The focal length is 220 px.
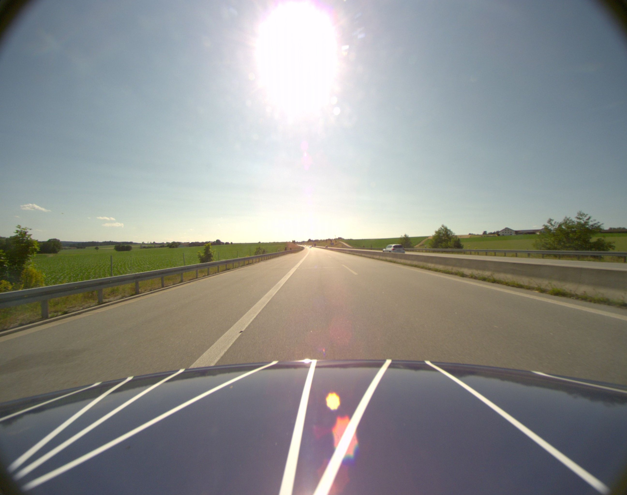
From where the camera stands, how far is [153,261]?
7283cm

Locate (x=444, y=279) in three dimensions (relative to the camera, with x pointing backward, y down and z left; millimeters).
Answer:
(-10001, 1322, -5914)

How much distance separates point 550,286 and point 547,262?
15266 mm

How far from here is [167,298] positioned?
302 inches

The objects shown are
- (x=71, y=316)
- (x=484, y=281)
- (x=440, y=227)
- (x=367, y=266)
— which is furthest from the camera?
(x=440, y=227)

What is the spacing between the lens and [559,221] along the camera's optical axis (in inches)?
917

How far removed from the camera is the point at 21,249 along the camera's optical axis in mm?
9301

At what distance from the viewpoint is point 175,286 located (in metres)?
10.0

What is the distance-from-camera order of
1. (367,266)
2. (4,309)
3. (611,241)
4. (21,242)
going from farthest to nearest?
(611,241) > (367,266) > (21,242) > (4,309)

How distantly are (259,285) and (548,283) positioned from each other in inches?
387

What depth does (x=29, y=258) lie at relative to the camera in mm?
9381

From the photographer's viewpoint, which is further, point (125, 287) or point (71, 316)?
point (125, 287)

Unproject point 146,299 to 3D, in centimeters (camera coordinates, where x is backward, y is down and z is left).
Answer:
(-794, 177, 606)

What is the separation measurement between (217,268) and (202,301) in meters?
10.2

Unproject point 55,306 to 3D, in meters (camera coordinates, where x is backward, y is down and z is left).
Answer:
(-6.43, 1.65, 7.57)

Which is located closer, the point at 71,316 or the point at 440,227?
the point at 71,316

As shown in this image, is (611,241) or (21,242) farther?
(611,241)

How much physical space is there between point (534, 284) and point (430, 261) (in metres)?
6.34

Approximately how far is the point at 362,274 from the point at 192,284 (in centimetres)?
880

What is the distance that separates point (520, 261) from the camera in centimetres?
1823

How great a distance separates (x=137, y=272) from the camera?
4576 centimetres

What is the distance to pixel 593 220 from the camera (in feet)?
69.3

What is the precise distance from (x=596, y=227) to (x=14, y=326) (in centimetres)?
3641
